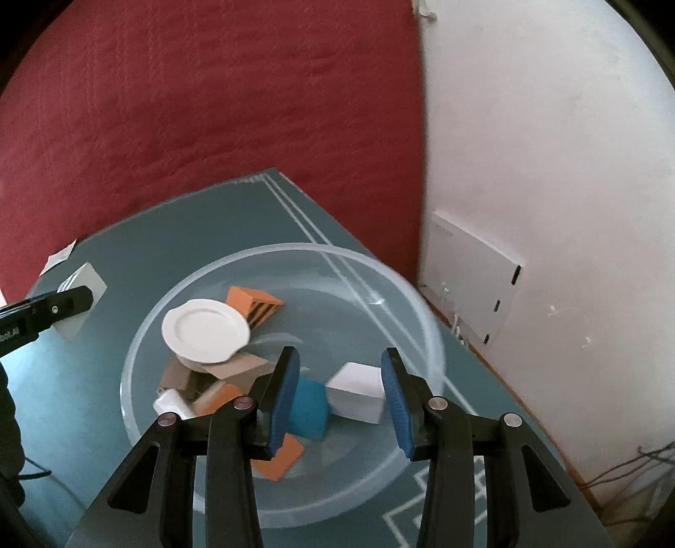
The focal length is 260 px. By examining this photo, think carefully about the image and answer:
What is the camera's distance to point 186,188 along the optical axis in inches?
20.76

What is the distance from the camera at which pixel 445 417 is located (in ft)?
0.215

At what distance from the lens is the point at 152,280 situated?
10.44 inches

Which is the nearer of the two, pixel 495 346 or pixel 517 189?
pixel 517 189

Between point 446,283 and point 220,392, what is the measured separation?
3.114 ft

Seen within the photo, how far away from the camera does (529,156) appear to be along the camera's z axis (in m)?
0.474

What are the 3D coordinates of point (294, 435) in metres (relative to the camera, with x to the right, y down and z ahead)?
(-0.027, 0.098, 0.148)

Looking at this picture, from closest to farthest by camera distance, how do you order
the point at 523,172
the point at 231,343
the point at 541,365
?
the point at 231,343, the point at 523,172, the point at 541,365

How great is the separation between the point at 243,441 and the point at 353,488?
6.9 centimetres

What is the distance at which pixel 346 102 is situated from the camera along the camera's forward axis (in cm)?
55.5

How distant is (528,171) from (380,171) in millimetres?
430

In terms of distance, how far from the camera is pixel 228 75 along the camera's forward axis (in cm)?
41.5

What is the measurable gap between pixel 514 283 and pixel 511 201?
24.7 centimetres

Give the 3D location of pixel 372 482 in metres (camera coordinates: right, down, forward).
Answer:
(0.017, 0.092, 0.096)

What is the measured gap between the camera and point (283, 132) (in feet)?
1.797

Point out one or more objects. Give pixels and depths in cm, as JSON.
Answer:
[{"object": "blue block", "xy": [309, 407], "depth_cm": 15.0}]

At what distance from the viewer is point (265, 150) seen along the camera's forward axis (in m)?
0.557

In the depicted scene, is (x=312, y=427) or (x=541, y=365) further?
(x=541, y=365)
